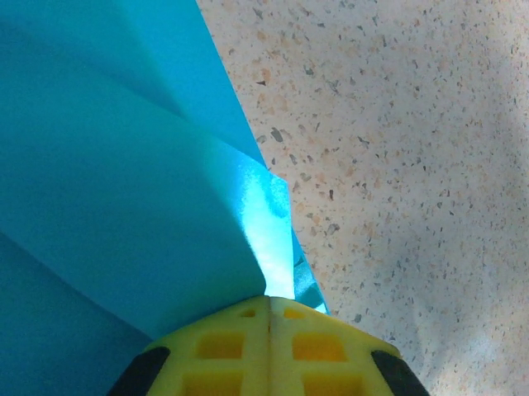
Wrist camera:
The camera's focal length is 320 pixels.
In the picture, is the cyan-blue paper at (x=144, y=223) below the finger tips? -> No.
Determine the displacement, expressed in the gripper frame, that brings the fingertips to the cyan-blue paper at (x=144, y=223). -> Move the gripper 1.2 inches to the left, 1.3 inches up and 0.1 inches back.
